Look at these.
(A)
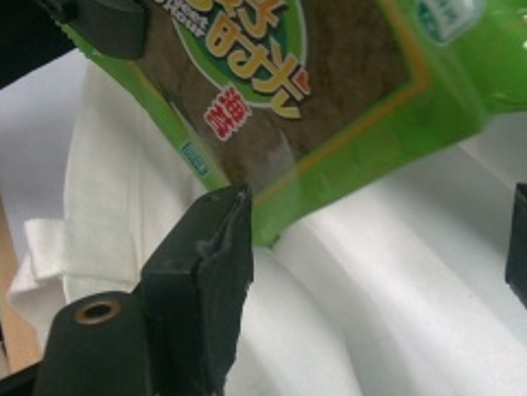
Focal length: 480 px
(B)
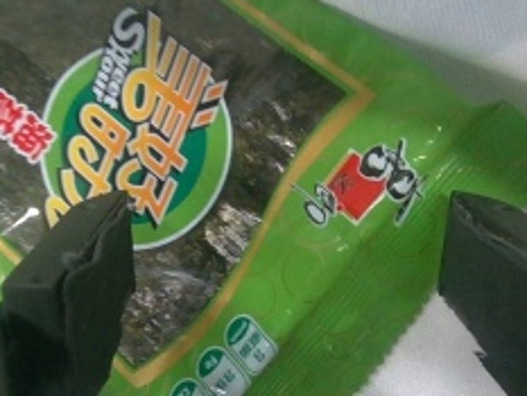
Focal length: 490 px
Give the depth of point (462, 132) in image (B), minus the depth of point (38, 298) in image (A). -5.7 inches
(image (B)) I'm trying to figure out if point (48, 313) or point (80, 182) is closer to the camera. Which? point (48, 313)
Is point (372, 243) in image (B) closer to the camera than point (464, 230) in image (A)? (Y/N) Y
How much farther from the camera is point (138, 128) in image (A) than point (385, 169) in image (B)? 5.5 inches
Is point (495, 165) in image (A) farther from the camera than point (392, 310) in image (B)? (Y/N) Y
